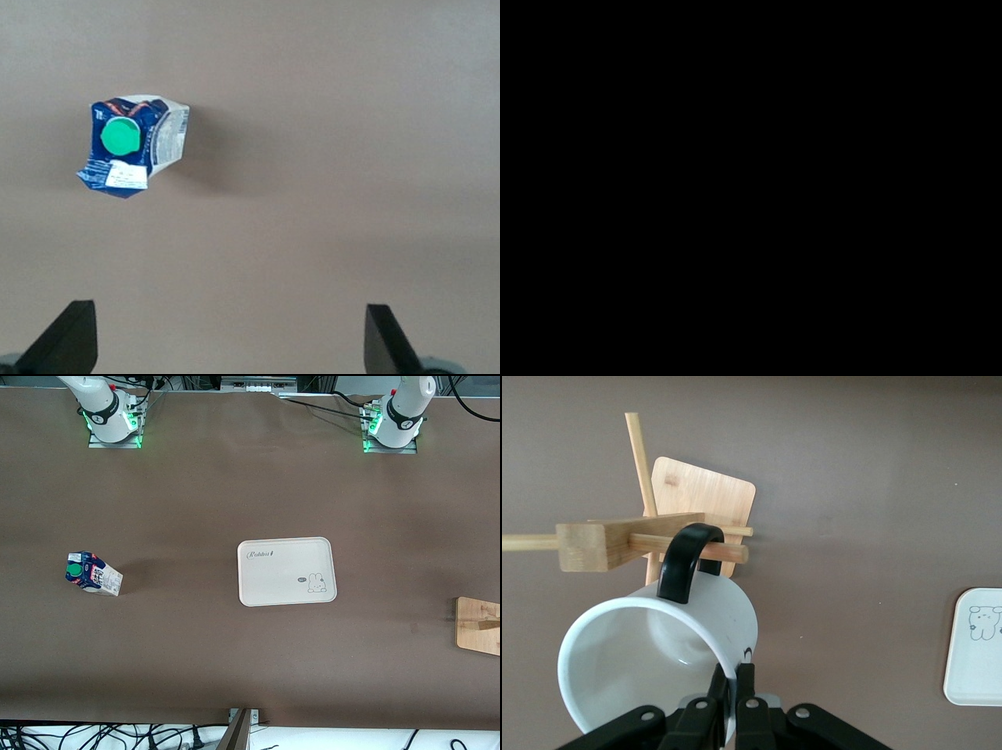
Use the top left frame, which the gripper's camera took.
to point at the milk at (130, 148) how must the gripper move in left right and up down
Answer in a sentence.

In the wrist camera view, aligning the jaws with the milk at (130, 148) takes a move of 10.4 cm left and 3.2 cm up.

Depth reading at the milk at (130, 148)? Answer in a sentence.

The photo places the milk at (130, 148) at a depth of 39.8 cm.

